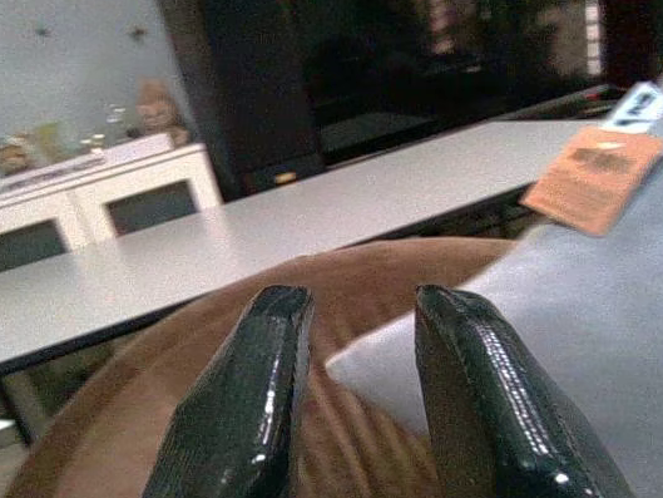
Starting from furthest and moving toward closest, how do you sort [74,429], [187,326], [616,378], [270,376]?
[187,326]
[74,429]
[616,378]
[270,376]

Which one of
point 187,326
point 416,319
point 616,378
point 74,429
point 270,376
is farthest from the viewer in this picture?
point 187,326

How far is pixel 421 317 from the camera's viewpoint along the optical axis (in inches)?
3.72

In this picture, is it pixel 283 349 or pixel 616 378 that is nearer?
pixel 283 349

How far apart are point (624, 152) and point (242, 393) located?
9.31 inches

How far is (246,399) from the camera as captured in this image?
0.209 ft

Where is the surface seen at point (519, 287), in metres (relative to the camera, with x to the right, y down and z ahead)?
(0.088, 0.019, 0.240)

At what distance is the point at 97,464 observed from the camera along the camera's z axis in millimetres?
516

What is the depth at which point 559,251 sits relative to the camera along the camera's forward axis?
0.240 meters

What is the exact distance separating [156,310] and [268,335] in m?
0.710

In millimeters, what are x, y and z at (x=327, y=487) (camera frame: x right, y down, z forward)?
(-4, 291, 614)

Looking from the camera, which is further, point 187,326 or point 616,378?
point 187,326

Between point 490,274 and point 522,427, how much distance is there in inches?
7.96

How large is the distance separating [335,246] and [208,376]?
76.2 cm

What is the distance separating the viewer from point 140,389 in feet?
1.936

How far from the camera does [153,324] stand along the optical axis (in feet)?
2.405

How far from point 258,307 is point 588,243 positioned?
20.0cm

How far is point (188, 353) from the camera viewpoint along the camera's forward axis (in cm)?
62.7

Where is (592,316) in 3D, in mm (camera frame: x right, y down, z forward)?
(114, 30, 224)

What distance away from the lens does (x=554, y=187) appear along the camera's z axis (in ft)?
0.836

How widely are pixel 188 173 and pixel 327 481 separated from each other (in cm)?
90.4

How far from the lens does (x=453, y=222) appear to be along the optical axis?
0.866 m
